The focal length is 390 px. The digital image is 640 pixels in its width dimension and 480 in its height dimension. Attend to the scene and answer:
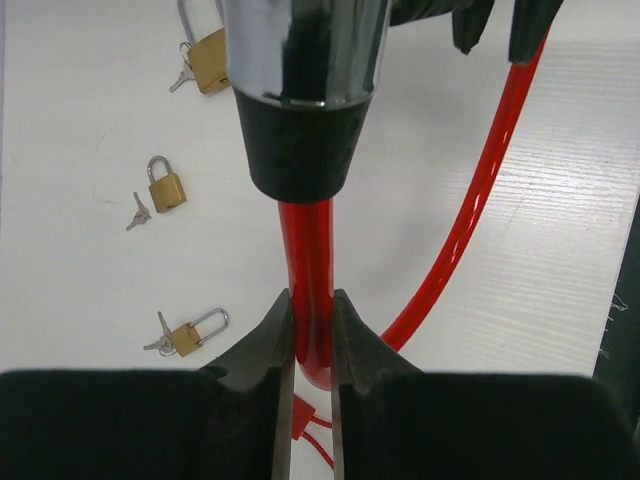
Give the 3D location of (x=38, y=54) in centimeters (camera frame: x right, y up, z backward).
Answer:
(-34.7, 23.3, -46.9)

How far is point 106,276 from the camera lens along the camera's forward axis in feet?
1.52

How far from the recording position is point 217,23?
0.38 metres

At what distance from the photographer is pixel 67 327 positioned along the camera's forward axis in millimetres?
495

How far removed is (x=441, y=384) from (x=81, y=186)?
20.99 inches

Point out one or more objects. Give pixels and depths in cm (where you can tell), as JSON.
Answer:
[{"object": "red cable", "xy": [309, 251]}, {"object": "table", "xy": [164, 190], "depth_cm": 40.7}]

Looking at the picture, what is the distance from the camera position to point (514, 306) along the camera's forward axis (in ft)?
1.03

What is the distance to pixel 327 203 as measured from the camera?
0.09 meters

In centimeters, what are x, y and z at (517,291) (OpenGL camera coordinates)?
(15.7, -3.7, -31.1)

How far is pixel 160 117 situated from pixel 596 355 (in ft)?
1.51

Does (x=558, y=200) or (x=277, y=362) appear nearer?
(x=277, y=362)

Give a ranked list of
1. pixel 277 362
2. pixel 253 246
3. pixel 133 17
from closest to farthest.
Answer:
pixel 277 362, pixel 253 246, pixel 133 17

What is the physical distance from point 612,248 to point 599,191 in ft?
0.14

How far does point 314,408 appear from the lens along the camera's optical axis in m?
0.38

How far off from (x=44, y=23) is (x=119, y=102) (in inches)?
5.96

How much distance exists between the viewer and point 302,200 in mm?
89

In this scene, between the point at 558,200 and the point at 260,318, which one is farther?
the point at 260,318

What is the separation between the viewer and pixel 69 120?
0.46 metres
